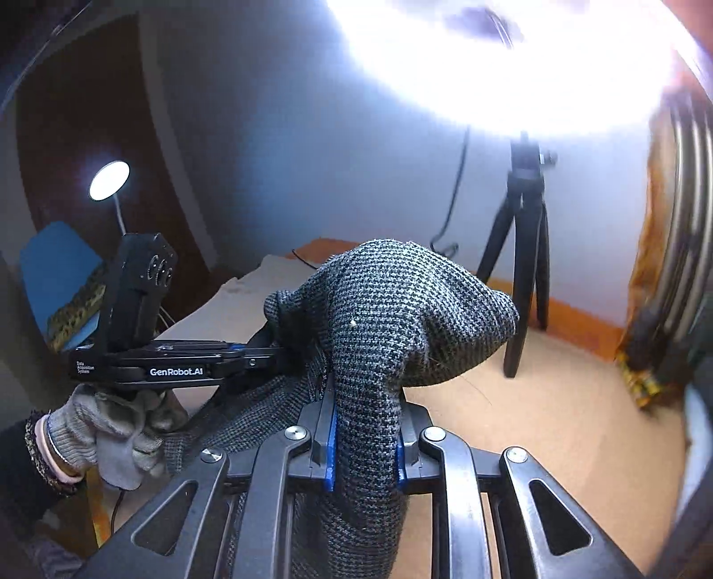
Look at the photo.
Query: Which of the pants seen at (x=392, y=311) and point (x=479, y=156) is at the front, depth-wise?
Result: The pants seen at (x=392, y=311)
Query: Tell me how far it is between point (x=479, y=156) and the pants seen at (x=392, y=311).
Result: About 29.8 centimeters
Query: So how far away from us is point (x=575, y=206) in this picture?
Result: About 21.6 centimeters
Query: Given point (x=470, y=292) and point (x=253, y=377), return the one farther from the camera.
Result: Point (x=253, y=377)
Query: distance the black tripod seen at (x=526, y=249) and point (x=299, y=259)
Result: About 44.3 centimeters
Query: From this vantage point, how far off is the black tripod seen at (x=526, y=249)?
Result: About 19.3 centimeters
